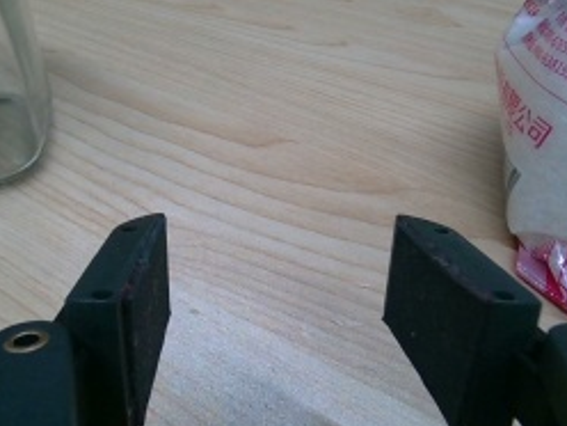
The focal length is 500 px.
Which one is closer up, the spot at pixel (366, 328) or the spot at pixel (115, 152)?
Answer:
the spot at pixel (366, 328)
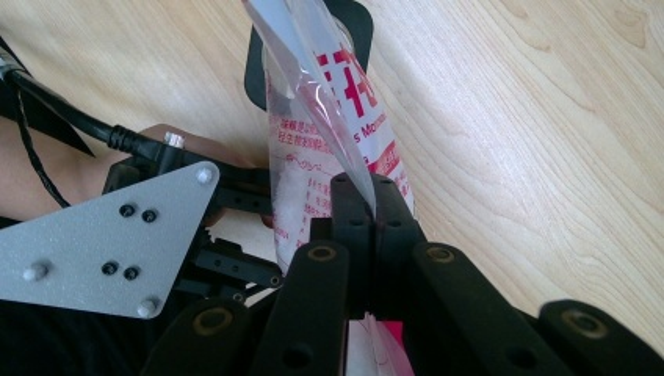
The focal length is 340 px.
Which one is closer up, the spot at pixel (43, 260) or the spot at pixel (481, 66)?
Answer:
the spot at pixel (43, 260)
